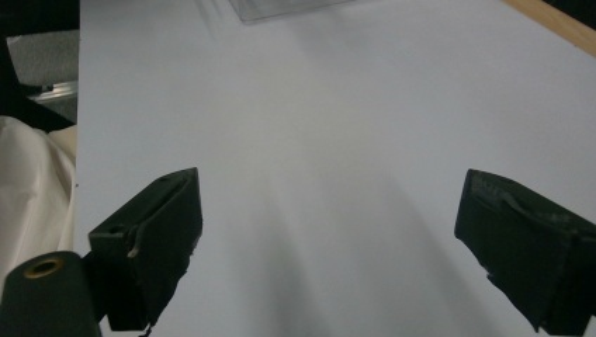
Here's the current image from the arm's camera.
> camera to the spot at pixel (x=231, y=229) distance pls
Roughly is fine. Reply in plain English.
Somewhere near 202 mm.
> If you measured straight from the spot at pixel (x=241, y=177) to the spot at pixel (x=139, y=301) with a ruler, what would you get? Roughly is fine. Reply in plain English.
About 165 mm, straight-line.
> The spot at pixel (x=132, y=153) is less than 500 mm from camera, true?
yep
> Work out how far the spot at pixel (x=249, y=236) is from the camera's viewpoint. Roughly is fine. Reply in plain English.
Close to 199 mm.
> Depth to the spot at pixel (x=241, y=177), please. Roughly is fine. Reply in plain English.
226 mm, roughly.
> In terms of distance to the camera, which is greater: the spot at pixel (x=451, y=254) or the spot at pixel (x=139, y=301)? Reply in plain English.
The spot at pixel (x=451, y=254), I'd say.
